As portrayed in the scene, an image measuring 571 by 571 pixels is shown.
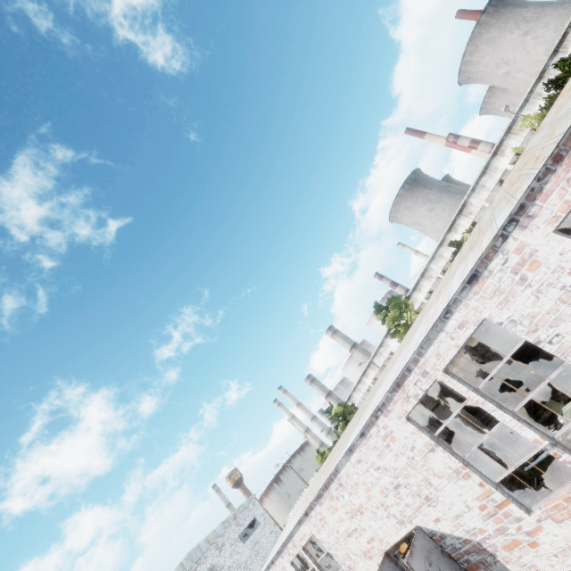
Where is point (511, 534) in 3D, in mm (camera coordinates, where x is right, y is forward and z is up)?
(5536, 6988, -6104)

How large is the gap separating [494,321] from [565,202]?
2.53 m

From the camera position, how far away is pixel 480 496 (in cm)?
724

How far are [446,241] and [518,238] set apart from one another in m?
34.9

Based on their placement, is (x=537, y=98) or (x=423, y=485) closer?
(x=423, y=485)

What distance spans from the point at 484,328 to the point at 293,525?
14.8 metres

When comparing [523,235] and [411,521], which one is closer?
[523,235]

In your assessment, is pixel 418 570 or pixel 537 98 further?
pixel 537 98

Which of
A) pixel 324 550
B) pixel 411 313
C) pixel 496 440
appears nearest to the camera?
pixel 496 440

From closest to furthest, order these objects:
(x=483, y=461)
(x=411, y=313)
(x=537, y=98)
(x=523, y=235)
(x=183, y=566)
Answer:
(x=523, y=235) < (x=483, y=461) < (x=411, y=313) < (x=537, y=98) < (x=183, y=566)

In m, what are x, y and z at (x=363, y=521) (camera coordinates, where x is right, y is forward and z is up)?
(2.76, 10.10, -8.35)

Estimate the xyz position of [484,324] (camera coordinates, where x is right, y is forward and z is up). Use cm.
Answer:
(1178, 1686, -229)

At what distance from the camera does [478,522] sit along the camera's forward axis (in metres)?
7.44

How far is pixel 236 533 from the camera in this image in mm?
34750

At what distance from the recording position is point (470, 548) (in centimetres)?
776

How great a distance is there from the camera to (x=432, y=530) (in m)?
8.39

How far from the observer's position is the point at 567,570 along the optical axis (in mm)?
6402

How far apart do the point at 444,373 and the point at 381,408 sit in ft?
7.57

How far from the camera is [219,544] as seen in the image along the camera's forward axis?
110ft

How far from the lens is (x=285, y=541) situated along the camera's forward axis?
13758 mm

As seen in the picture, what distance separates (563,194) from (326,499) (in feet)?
39.6

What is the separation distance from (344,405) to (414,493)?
81.6 ft

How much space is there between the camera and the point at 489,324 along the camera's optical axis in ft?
55.3
